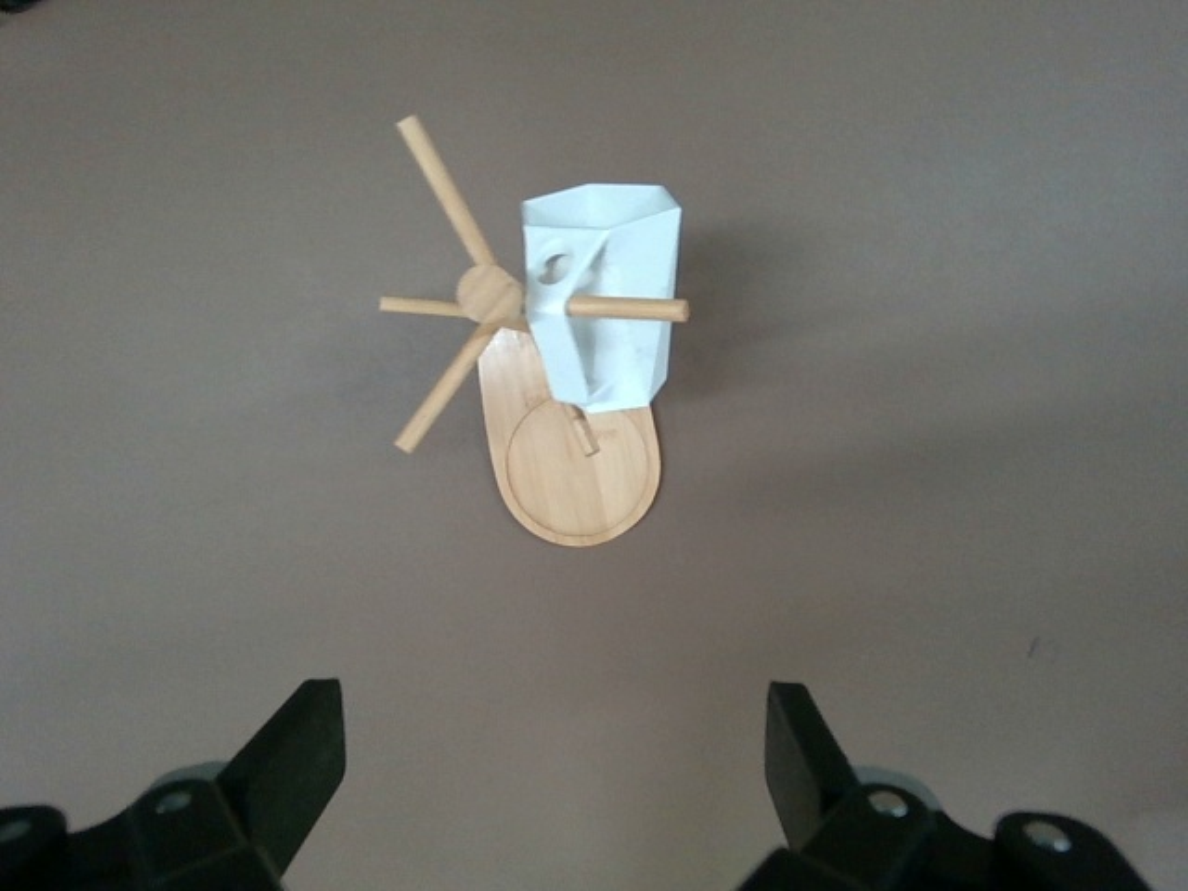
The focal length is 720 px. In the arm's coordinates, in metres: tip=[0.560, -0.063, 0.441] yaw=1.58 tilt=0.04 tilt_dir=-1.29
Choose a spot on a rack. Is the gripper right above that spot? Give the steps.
Rack: at (578, 474)
Going straight down, the gripper lands at: (606, 476)
Gap right in the picture ≈ -0.023 m
Gap up in the picture ≈ 0.003 m
Picture right, in the arm's axes = (cos(yaw), sin(yaw)) = (cos(1.58), sin(1.58)) = (-0.009, 1.000)
Picture up, in the arm's axes = (-sin(yaw), cos(yaw)) = (-1.000, -0.009)
Move = gap right × picture right + gap up × picture up = -0.023 × (-0.009, 1.000) + 0.003 × (-1.000, -0.009) = (-0.003, -0.023) m
Goal = tip + move = (0.560, -0.063) + (-0.003, -0.023) = (0.557, -0.086) m
Length of the move = √((-0.003)² + (-0.023)²) = 0.023 m
Lined up (within 0.02 m)? 0.023 ≥ 0.02, so no
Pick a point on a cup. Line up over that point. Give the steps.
Cup: at (628, 362)
Going straight down, the gripper lands at: (606, 476)
Gap right in the picture ≈ 0.019 m
Gap up in the picture ≈ 0.088 m
Picture right, in the arm's axes = (cos(yaw), sin(yaw)) = (cos(1.58), sin(1.58)) = (-0.009, 1.000)
Picture up, in the arm's axes = (-sin(yaw), cos(yaw)) = (-1.000, -0.009)
Move = gap right × picture right + gap up × picture up = 0.019 × (-0.009, 1.000) + 0.088 × (-1.000, -0.009) = (-0.088, 0.018) m
Goal = tip + move = (0.560, -0.063) + (-0.088, 0.018) = (0.472, -0.045) m
Length of the move = √((-0.088)² + 0.018²) = 0.090 m
Lined up before the move (within 0.02 m)? 0.090 ≥ 0.02, so no
